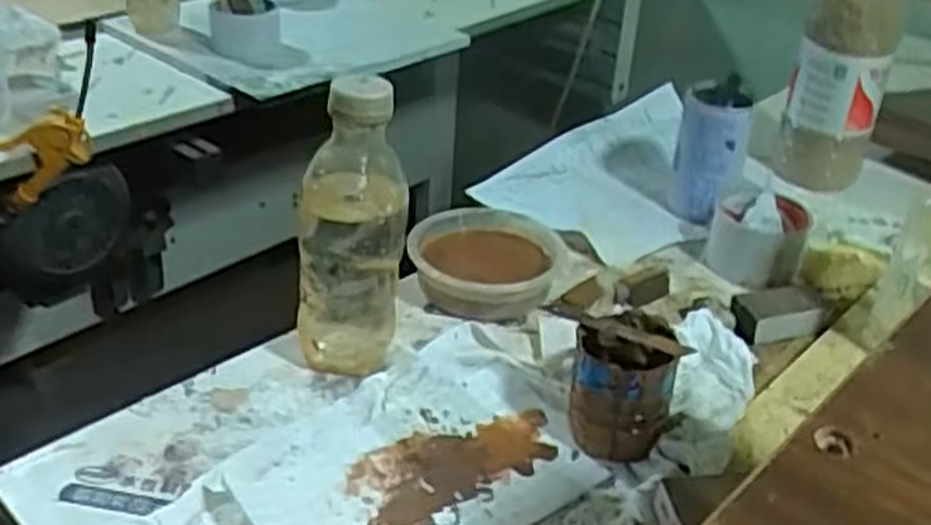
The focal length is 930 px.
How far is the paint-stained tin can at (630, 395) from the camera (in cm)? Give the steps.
Endpoints: (624, 311), (623, 462)
Actual span: about 10.0 cm
Apparent span = sqrt((624 - 623)^2 + (462 - 311)^2) = 151 px
Distance = focal length * actual span / apparent span = 930 * 10.0 / 151 = 61.6 cm
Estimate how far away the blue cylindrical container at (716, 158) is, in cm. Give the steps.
Endpoints: (730, 74), (704, 224)
Actual span: about 14.7 cm
Apparent span = sqrt((730 - 704)^2 + (224 - 74)^2) = 152 px
Distance = focal length * actual span / apparent span = 930 * 14.7 / 152 = 89.9 cm
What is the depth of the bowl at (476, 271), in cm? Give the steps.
Endpoints: (408, 256), (566, 256)
Actual span: about 13.4 cm
Apparent span = 566 - 408 = 158 px
Distance = focal length * actual span / apparent span = 930 * 13.4 / 158 = 78.9 cm
